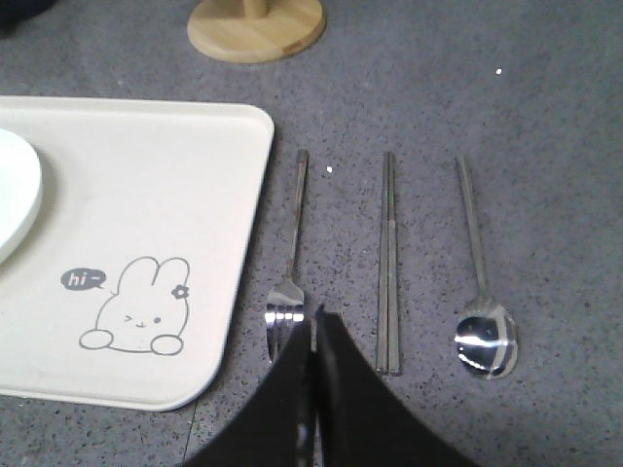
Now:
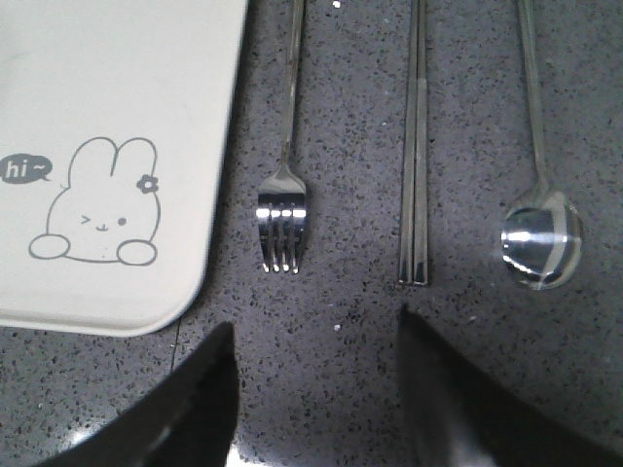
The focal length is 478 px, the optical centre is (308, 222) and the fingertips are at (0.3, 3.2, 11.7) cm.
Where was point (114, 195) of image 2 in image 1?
[152, 299]
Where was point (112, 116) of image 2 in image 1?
[158, 241]
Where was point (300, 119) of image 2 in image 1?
[301, 246]
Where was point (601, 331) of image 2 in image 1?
[539, 413]
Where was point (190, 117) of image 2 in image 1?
[217, 243]
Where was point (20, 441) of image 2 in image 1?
out of view
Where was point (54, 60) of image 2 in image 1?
[117, 201]
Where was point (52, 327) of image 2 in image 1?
[91, 401]
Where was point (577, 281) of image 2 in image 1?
[518, 374]
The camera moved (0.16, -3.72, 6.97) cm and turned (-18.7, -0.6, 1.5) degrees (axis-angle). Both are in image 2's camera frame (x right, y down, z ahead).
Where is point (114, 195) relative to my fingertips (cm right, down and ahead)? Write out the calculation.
Same point in image 1: (152, 299)
Lens distortion: small
Without the rotation = (152, 299) rotated by (18.7, 0.6, -1.5) degrees = (158, 146)
Parallax in y = 146 - 195 = -49 px
Pixels from centre = 146 - 222 = -76 px
Depth = (focal length · move down - pixels from centre · move ahead) / parallax = (478 · (-3.72) - (-76) · 6.97) / (-49) = (-1778.16 - (-529.72)) / (-49) = -1248.44 / (-49) = 25.5 cm
Right of the camera = (x - centre x) · depth / focal length = (114 - 308) · 25.5 / 478 = -10.3 cm
Down from the camera = (y - centre y) · depth / focal length = (195 - 222) · 25.5 / 478 = -1.4 cm
Offset = (right, down, depth) - fingertips = (-10.3, -1.4, 25.5) - (0.3, 3.2, 11.7) = (-10.6, -4.6, 13.8) cm
Between the fingers? no
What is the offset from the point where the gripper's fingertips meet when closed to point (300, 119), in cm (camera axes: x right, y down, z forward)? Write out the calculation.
Same point in image 1: (301, 246)
Lens distortion: small
Without the rotation = (301, 246) rotated by (18.7, 0.6, -1.5) degrees = (304, 87)
Parallax in y = 87 - 119 = -32 px
Pixels from centre = 87 - 222 = -135 px
Depth = (focal length · move down - pixels from centre · move ahead) / parallax = (478 · (-3.72) - (-135) · 6.97) / (-32) = (-1778.16 - (-940.95)) / (-32) = -837.21 / (-32) = 26.2 cm
Right of the camera = (x - centre x) · depth / focal length = (300 - 308) · 26.2 / 478 = -0.4 cm
Down from the camera = (y - centre y) · depth / focal length = (119 - 222) · 26.2 / 478 = -5.6 cm
Offset = (right, down, depth) - fingertips = (-0.4, -5.6, 26.2) - (0.3, 3.2, 11.7) = (-0.7, -8.8, 14.5) cm
Between the fingers? no
